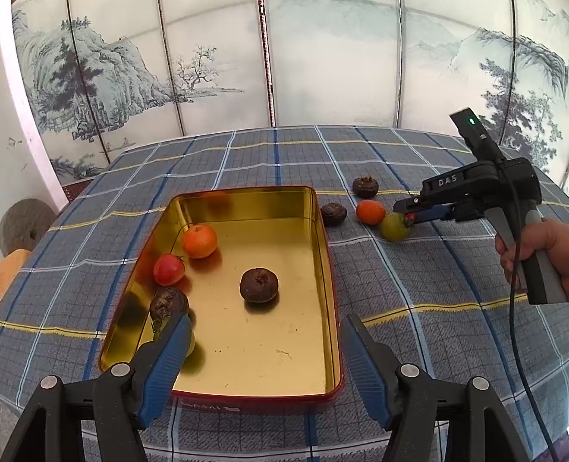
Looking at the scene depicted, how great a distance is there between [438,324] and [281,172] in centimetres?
34.1

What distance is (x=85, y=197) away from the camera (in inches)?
17.69

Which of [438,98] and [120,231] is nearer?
[120,231]

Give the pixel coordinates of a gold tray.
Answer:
(318, 266)

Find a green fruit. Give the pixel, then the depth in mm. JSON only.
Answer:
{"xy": [394, 227], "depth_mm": 289}

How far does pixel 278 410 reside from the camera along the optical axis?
164 millimetres

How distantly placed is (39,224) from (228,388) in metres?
1.688

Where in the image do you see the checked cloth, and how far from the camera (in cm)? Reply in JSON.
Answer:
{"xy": [435, 291], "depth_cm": 24.2}

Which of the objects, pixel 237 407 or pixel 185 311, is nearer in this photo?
pixel 237 407

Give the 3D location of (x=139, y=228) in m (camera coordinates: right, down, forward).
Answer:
(-0.211, -0.006, 0.348)

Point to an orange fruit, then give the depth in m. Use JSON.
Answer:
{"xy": [199, 240], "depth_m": 0.276}

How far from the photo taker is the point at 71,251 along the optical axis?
1.035 ft

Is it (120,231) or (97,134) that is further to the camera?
(97,134)

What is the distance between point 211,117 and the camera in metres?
1.054

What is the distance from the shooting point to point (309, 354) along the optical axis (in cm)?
20.2

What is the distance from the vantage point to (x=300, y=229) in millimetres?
325

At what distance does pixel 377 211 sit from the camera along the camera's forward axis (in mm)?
311

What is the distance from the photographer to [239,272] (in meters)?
0.276

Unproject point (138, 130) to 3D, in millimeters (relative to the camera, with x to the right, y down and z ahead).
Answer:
(-727, -527, 1134)

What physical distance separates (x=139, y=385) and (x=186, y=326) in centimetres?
4.4

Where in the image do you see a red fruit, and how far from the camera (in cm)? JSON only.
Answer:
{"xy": [169, 268], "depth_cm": 25.0}

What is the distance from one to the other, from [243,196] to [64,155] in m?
1.575
